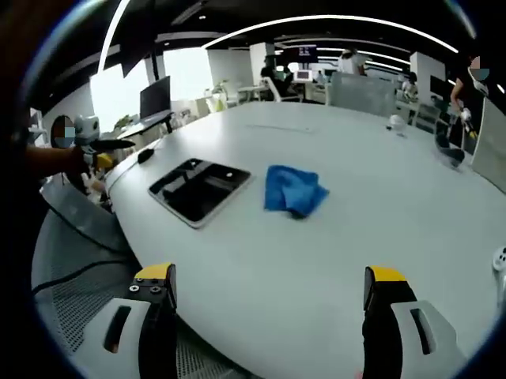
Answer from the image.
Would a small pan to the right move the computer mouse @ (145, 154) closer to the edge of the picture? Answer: yes
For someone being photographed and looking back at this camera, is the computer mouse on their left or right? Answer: right
